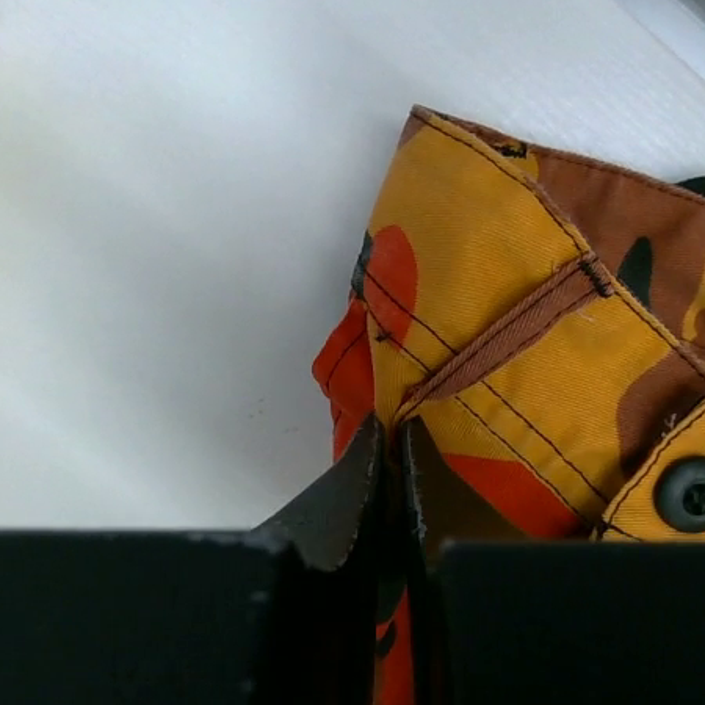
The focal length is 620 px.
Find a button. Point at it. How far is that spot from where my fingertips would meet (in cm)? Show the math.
Where the fingertips would meet: at (392, 432), depth ≈ 14.9 cm
Button: at (694, 491), depth ≈ 16.4 cm
Ahead = object depth - fingertip depth = 16.4 - 14.9 = 1.5 cm
Right of the fingertips ≈ 8.1 cm
Down from the fingertips ≈ 1.8 cm
Distance = √(ahead² + right² + down²) = √(1.5² + 8.1² + 1.8²) = 8.4 cm
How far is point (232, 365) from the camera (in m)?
0.19
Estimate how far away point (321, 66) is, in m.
0.18
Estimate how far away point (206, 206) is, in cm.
18.7
